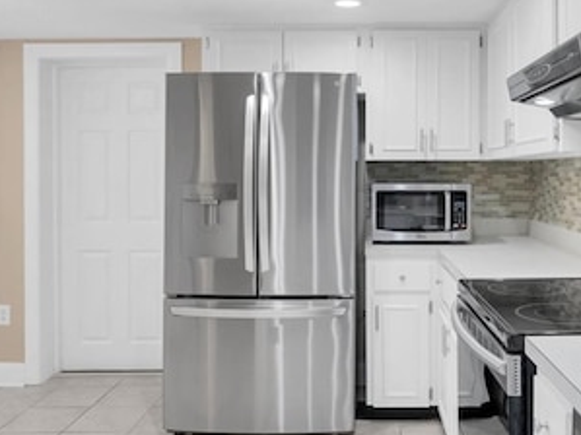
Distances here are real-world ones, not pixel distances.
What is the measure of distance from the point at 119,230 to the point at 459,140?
7.42ft

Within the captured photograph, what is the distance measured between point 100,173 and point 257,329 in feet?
6.28

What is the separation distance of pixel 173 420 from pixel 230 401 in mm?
301

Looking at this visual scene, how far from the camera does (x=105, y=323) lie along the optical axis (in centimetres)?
488

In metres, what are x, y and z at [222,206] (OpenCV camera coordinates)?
(-0.31, -0.05, 3.51)

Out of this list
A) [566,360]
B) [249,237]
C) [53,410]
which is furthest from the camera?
[53,410]

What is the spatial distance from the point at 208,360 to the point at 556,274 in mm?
1711

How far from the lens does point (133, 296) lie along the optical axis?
4842mm

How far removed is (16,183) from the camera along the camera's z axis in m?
4.71

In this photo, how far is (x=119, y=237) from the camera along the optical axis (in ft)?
15.9

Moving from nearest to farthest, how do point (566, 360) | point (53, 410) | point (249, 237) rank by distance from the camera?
point (566, 360)
point (249, 237)
point (53, 410)

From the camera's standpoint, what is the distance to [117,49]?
15.2 ft

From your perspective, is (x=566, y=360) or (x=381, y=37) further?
(x=381, y=37)

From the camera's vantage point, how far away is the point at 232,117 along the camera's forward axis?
3.52m

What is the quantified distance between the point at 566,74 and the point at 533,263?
136 cm

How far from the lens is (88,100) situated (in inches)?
192

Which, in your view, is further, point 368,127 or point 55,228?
point 55,228

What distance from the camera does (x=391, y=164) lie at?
14.3 ft

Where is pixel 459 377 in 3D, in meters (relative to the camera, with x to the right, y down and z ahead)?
(0.59, 0.56, 2.46)

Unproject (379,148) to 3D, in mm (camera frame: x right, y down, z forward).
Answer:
(501, -380, 4038)

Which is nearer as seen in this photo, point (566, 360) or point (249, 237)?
point (566, 360)

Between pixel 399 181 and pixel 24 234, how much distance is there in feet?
7.69

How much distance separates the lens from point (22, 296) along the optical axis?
15.5 feet
